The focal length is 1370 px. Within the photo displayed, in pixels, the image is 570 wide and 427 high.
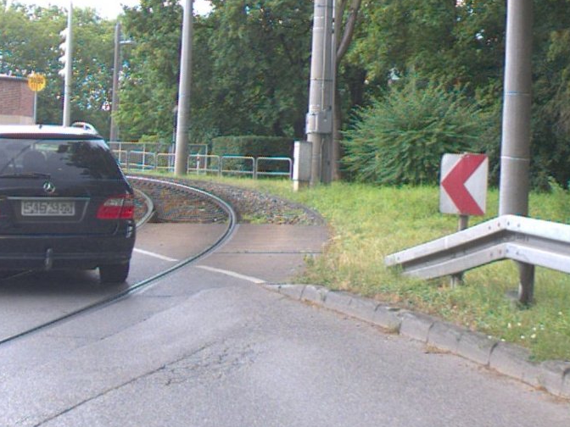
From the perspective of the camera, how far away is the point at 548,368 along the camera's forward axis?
806 cm

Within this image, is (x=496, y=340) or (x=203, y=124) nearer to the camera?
(x=496, y=340)

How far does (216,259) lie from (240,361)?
21.1 ft

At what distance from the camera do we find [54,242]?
11671mm

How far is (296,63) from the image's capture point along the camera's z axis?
5373 cm

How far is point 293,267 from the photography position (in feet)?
47.1

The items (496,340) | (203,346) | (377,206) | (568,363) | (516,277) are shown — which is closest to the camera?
(568,363)

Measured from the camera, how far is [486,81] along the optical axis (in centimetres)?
4047

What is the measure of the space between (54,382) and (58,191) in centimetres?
395

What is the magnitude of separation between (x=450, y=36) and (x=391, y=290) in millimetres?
31949

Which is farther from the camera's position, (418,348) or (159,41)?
(159,41)

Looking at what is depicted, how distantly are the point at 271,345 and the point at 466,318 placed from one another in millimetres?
1399

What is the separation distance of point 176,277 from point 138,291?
98cm

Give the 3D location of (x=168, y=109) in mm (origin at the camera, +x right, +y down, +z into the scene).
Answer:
(-4416, -3742, 51819)

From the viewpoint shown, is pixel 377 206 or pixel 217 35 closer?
pixel 377 206

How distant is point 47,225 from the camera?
11683 mm

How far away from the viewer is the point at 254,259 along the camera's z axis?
50.3ft

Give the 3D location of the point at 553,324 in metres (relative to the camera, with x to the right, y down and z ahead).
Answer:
(1.72, 0.68, 8.78)

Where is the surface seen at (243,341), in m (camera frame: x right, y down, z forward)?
(-0.29, 0.86, 9.75)

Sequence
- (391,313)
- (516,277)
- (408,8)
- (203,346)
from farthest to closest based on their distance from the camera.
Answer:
(408,8)
(516,277)
(391,313)
(203,346)

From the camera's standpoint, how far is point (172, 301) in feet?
38.6

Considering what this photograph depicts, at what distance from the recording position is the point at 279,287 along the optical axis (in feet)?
41.4

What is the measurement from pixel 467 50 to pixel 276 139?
12129mm
